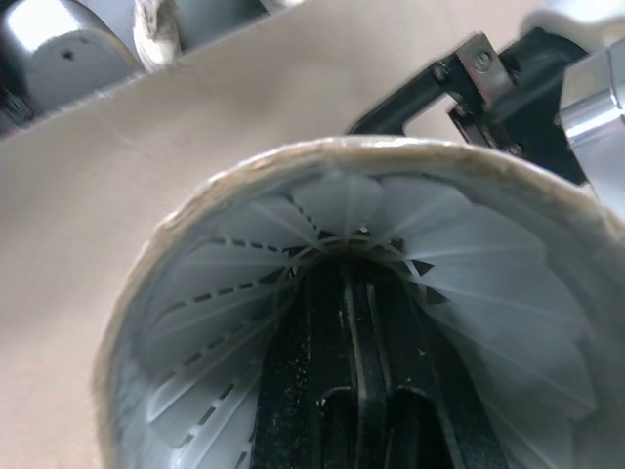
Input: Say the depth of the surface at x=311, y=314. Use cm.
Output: 6.6 cm
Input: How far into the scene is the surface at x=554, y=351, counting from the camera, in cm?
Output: 6.0 cm
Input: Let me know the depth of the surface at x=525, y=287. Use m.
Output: 0.062 m
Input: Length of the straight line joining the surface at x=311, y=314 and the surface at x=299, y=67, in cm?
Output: 16.1 cm
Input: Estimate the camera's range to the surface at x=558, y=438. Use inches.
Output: 2.4 in
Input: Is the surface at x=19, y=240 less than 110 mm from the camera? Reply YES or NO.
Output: NO
